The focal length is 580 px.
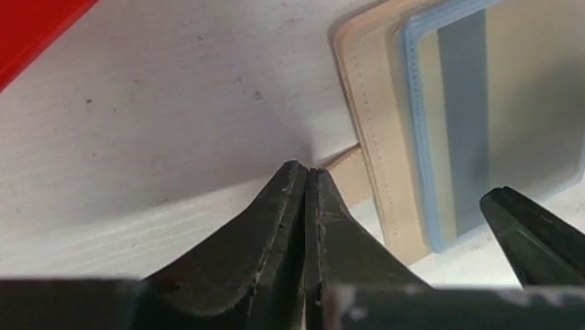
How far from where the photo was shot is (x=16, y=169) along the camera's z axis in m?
0.128

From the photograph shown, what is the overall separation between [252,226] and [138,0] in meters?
0.049

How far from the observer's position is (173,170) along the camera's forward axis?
0.143 metres

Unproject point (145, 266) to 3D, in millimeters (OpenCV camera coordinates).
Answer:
(-40, 27, 163)

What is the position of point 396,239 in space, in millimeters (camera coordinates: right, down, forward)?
(35, 24, 192)

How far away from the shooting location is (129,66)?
121 mm

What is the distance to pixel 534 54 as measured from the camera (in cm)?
15.4

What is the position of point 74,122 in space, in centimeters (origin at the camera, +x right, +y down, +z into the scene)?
(-4.6, -0.9, 12.5)

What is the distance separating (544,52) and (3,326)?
15.3cm

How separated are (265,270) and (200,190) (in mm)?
71

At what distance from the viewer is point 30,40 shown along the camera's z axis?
76 mm

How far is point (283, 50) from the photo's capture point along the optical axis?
13.1 centimetres

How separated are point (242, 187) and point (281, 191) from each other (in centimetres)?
3.5

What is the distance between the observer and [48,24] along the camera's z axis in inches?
2.96

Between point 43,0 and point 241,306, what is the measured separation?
4.4 centimetres

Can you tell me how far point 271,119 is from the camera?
0.470ft

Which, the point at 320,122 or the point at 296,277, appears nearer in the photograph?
the point at 296,277

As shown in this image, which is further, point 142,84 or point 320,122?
point 320,122

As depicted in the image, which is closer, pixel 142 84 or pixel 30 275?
pixel 142 84

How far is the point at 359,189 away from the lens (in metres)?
0.172

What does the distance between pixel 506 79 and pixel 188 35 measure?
0.089m
